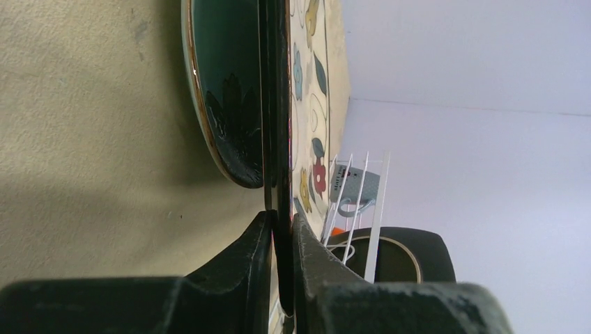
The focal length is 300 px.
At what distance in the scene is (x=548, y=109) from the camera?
727mm

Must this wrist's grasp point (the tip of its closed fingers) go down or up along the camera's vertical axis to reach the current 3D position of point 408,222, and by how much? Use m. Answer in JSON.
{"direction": "down", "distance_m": 0.109}

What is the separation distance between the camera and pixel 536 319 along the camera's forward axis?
0.627 metres

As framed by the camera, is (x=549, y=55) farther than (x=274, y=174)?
Yes

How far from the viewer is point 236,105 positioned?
199 millimetres

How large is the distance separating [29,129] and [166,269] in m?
0.101

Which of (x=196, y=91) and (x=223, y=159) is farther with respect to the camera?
(x=223, y=159)

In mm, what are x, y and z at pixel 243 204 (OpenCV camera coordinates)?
(-47, 30, 254)

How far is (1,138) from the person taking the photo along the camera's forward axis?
8.7 centimetres

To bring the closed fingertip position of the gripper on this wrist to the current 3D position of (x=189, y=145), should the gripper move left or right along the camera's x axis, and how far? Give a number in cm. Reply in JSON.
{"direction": "left", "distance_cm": 5.6}

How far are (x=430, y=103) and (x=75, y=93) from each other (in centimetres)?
82.9

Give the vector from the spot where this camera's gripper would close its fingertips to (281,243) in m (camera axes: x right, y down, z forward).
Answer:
(0.000, 0.004, -0.033)

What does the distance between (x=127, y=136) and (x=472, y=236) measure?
0.765m

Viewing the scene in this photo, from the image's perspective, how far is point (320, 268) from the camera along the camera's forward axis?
8.1cm

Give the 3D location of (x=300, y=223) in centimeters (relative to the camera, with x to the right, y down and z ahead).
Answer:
(0.0, 2.2, 12.1)

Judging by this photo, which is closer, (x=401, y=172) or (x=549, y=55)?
(x=549, y=55)

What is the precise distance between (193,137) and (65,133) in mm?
74

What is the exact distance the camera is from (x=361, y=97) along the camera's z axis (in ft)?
2.739

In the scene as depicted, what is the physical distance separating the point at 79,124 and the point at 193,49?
0.054 metres

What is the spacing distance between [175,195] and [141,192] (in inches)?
1.03

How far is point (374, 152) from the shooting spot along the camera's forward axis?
0.810 meters

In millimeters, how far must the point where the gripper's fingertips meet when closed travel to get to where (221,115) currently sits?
77

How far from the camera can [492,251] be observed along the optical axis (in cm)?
68.1

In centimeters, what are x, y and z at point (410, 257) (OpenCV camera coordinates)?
(12.4, 9.9, 33.4)

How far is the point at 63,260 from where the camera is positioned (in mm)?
110

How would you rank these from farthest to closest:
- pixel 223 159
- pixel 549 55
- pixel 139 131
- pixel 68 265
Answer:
pixel 549 55, pixel 223 159, pixel 139 131, pixel 68 265

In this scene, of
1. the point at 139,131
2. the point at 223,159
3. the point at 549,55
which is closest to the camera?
the point at 139,131
